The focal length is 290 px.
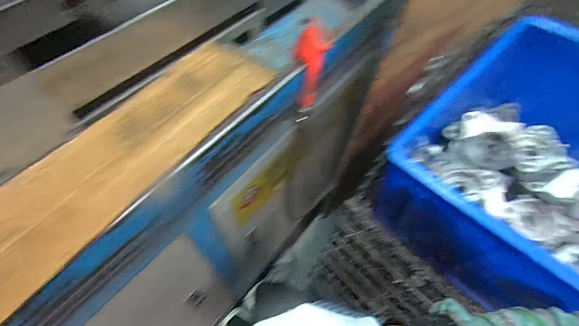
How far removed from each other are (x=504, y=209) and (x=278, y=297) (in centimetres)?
67.3

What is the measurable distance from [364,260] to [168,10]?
25.15 inches

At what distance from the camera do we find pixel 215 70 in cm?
45.4

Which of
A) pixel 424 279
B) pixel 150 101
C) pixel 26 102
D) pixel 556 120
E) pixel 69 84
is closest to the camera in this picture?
pixel 26 102

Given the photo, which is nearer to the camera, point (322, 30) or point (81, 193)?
point (81, 193)

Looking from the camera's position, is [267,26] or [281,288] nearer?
[267,26]

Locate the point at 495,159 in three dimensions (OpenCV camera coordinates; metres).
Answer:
(0.328, -0.005, 0.471)

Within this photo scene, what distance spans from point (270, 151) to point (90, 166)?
0.270 meters

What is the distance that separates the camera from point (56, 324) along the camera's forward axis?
0.322m

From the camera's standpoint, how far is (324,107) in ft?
2.263

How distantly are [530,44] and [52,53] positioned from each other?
0.889 metres

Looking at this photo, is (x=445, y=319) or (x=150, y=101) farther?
(x=150, y=101)

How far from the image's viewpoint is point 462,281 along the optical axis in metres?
0.535

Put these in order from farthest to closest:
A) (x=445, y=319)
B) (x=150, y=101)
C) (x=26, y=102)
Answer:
(x=150, y=101)
(x=26, y=102)
(x=445, y=319)

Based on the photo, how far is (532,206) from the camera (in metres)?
0.473

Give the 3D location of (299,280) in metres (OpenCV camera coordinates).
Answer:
(0.030, 0.370, 0.910)

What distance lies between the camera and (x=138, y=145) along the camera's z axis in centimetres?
37.1

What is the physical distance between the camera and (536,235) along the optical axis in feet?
1.543

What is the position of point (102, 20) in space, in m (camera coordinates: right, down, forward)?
(-0.224, -0.171, 0.349)

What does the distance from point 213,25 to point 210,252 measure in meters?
0.404

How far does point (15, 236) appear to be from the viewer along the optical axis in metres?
0.296

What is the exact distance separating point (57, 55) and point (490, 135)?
2.077 ft

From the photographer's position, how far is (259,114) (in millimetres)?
434
